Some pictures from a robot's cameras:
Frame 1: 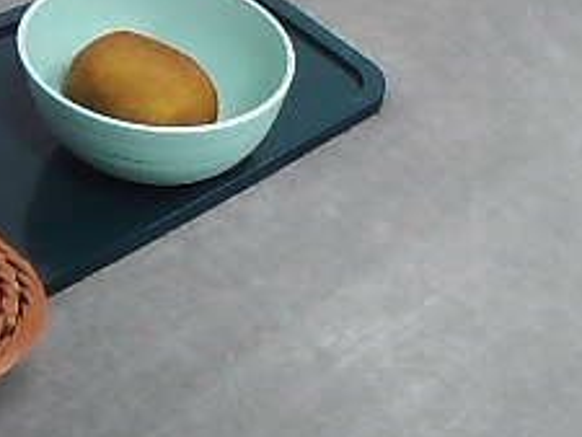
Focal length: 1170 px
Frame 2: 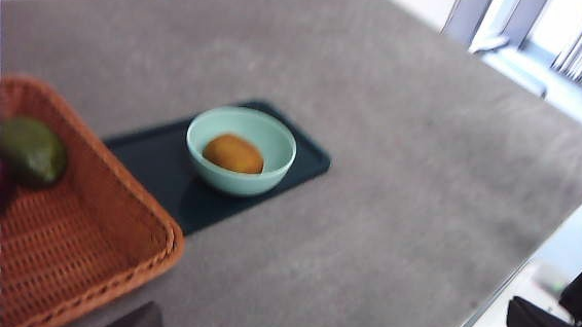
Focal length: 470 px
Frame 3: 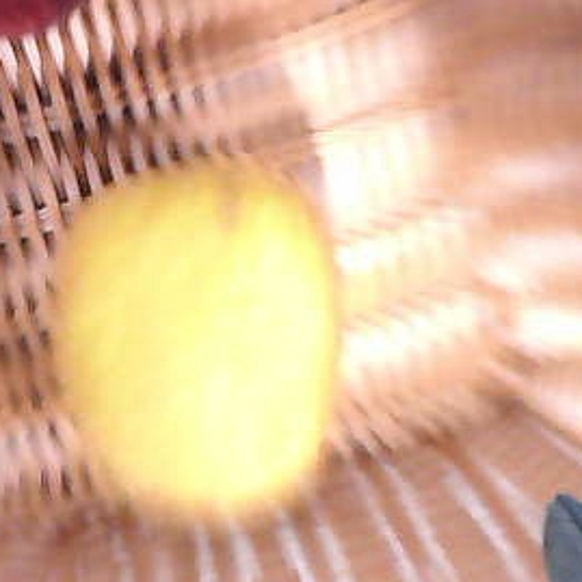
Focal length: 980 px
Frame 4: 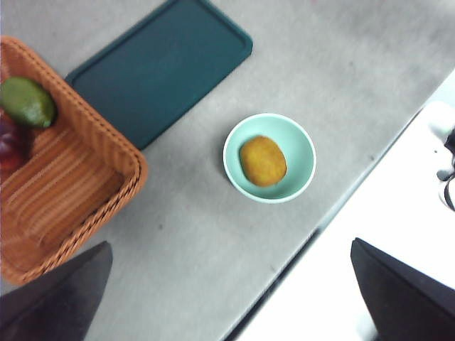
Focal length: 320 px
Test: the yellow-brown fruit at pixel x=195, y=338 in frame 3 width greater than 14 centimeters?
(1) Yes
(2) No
2
